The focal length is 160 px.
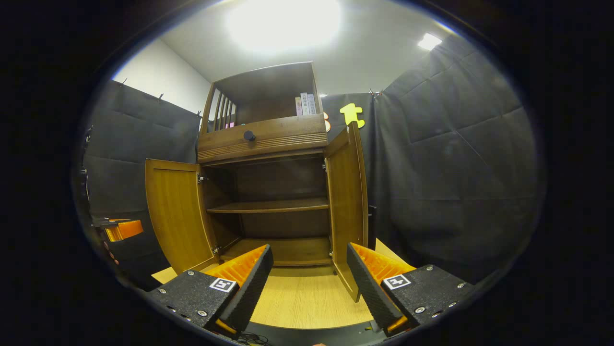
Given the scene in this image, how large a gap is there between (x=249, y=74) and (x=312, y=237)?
1141 millimetres

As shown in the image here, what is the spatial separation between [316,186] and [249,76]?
2.733 ft

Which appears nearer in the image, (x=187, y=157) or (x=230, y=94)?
(x=230, y=94)

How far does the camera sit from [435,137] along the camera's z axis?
57.8 centimetres

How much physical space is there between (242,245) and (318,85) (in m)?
1.02

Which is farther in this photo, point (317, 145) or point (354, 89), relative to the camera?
point (354, 89)

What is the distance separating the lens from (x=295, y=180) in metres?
0.90

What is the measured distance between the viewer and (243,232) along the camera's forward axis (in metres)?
0.91

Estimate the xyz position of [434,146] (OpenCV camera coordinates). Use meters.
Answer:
(0.659, -0.177, 0.595)

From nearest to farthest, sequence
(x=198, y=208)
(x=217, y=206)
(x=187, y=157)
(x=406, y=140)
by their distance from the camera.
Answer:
(x=198, y=208)
(x=217, y=206)
(x=406, y=140)
(x=187, y=157)

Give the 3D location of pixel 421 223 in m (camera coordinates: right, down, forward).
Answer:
(0.630, 0.297, 0.655)

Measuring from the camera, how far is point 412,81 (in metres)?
0.65

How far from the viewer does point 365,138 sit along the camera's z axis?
1206 millimetres

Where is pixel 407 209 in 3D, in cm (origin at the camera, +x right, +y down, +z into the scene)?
(60.6, 22.5, 78.1)

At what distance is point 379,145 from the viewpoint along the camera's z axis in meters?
1.14

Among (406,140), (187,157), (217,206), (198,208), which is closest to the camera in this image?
(198,208)

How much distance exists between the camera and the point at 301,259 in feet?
1.97

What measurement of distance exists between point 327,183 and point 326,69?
59.34 inches

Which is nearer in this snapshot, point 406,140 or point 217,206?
point 217,206

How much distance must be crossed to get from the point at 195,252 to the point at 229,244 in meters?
0.28

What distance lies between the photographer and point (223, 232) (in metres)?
0.68

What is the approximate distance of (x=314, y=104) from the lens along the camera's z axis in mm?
776

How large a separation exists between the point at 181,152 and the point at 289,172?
1.09 metres
